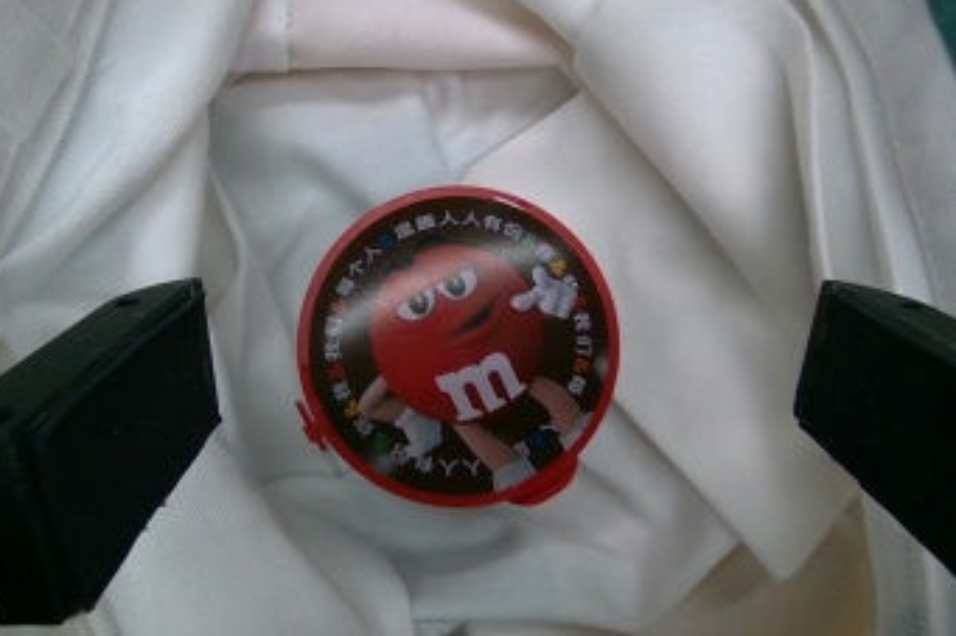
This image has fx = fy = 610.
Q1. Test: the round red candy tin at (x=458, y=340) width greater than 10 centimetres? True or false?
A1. false

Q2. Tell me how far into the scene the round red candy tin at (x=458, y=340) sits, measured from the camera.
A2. ~11.9 centimetres

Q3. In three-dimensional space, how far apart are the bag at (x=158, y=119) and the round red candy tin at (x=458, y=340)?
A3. ~10.0 centimetres

